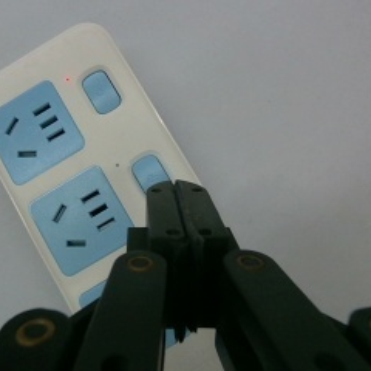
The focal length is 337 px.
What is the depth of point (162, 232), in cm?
8.1
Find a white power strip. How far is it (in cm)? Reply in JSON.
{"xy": [53, 176], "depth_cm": 13.6}
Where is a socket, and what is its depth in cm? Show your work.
Position in the image: (84, 221)
Endpoints: (46, 242), (118, 200)
Span in the image = sqrt((118 - 46)^2 + (242 - 200)^2) = 83 px
True span ≈ 3.4 cm
Depth = focal length * true span / span in the image = 337 * 3.4 / 83 = 13.8 cm
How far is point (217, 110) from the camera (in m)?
0.163
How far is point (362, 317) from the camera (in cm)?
5.7
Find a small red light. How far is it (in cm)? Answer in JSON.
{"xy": [68, 79], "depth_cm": 14.0}
